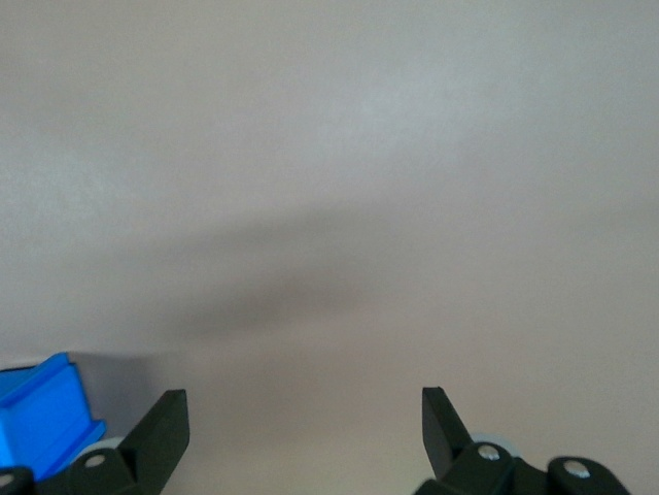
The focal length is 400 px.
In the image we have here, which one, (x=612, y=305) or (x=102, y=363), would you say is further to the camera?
(x=102, y=363)

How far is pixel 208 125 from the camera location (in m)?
0.498

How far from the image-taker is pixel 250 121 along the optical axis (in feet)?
1.624

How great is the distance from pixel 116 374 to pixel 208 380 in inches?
5.43

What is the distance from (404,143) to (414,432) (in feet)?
1.353

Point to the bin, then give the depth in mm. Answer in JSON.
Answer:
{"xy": [41, 418], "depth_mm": 502}

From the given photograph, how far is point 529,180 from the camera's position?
498mm

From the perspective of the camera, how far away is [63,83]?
494mm

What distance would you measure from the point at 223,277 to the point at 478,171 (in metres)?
0.360

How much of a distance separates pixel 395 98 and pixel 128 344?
19.67 inches

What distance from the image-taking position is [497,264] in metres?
0.523

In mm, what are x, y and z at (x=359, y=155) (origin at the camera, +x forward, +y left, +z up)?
(499, -35, 117)

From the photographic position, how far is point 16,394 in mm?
486

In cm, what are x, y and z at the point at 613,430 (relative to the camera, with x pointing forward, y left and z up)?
(57.1, -40.7, -26.2)

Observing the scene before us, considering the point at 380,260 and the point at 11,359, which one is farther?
the point at 11,359

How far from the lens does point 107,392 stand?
59.1cm

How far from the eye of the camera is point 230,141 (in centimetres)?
50.2

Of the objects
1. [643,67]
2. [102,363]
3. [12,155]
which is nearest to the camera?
[643,67]
